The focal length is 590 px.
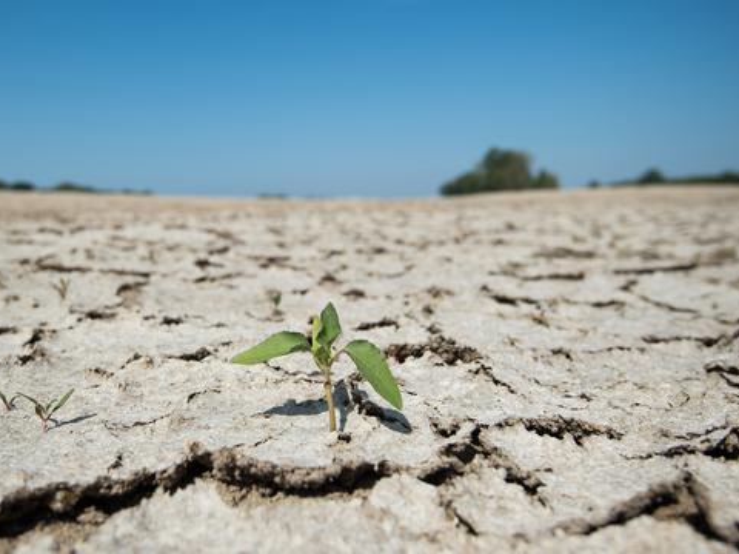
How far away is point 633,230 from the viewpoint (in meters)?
4.93

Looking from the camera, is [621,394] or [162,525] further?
[621,394]

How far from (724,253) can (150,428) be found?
11.2 feet

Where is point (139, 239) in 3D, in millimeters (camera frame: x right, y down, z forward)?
(-1391, -228, 3468)

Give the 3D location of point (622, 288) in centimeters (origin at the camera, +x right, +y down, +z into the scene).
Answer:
(102, 5, 245)

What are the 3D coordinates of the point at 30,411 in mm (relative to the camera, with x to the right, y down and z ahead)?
(-647, 257, 1081)

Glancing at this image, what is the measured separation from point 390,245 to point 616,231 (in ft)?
6.83

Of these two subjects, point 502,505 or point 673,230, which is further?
point 673,230

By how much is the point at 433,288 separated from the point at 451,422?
1254 millimetres

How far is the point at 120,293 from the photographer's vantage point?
2082 mm

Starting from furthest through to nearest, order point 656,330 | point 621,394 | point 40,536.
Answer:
1. point 656,330
2. point 621,394
3. point 40,536

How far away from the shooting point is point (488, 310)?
78.7 inches

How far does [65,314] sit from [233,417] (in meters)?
0.96

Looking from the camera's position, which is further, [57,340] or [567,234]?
[567,234]

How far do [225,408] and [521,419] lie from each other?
1.85 feet

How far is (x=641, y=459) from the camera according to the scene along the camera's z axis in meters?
0.99

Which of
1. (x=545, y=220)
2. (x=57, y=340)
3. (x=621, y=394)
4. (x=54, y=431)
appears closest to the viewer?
(x=54, y=431)

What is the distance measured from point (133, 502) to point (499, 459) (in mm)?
576

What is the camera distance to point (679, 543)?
0.78 metres

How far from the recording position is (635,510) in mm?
848

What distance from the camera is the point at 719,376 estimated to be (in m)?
1.40

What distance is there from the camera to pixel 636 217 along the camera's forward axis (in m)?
6.27

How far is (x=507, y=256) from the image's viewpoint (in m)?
3.24
